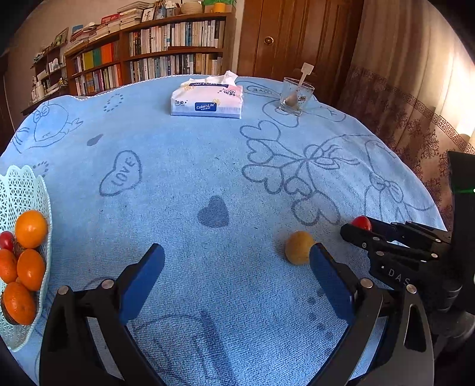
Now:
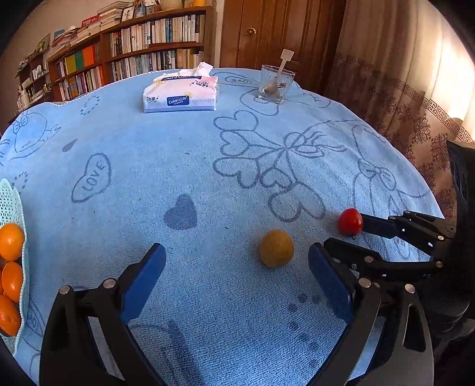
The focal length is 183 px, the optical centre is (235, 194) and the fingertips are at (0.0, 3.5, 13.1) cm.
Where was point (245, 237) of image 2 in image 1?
[272, 237]
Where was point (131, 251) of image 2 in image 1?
[166, 246]
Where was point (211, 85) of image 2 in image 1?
[238, 94]
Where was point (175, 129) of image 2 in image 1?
[203, 134]
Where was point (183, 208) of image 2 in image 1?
[216, 208]
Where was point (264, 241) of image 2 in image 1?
[289, 241]
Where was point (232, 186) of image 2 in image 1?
[260, 191]
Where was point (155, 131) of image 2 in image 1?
[183, 134]
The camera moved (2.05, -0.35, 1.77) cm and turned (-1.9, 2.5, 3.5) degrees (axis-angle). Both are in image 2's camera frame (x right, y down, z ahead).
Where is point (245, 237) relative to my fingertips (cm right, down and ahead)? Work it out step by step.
Same point in image 1: (272, 237)
Lens distortion: small
With the camera's turn undone = (272, 237) rotated by (1.9, -2.5, -3.5) degrees = (266, 228)
Shift in x = 266 − 245 = 21 px
Pixels from centre = 266 − 235 = 31 px
Depth = (focal length × move right − pixels from centre × move ahead) ÷ shift = (183 × 2.05 − 31 × 1.77) ÷ 21 = (375.15 − 54.87) ÷ 21 = 320.28 ÷ 21 = 15.3 cm
Right of the camera = (x − centre x) × depth ÷ focal length = (245 − 235) × 15.3 ÷ 183 = 0.8 cm
Down from the camera = (y − centre y) × depth ÷ focal length = (237 − 194) × 15.3 ÷ 183 = 3.6 cm
Offset = (right, down, depth) − fingertips = (0.8, 3.6, 15.3) − (0.0, 3.5, 13.1) = (0.8, 0.1, 2.2) cm
Between the fingers? no
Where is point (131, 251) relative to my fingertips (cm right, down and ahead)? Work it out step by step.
Same point in image 1: (166, 246)
Lens distortion: too large to triangulate
Depth ≈ 12.5 cm
Right of the camera ≈ -8.3 cm
Down from the camera ≈ 4.6 cm
Offset = (right, down, depth) − fingertips = (-8.3, 4.6, 12.5) − (0.0, 3.5, 13.1) = (-8.3, 1.1, -0.6) cm
Between the fingers? no
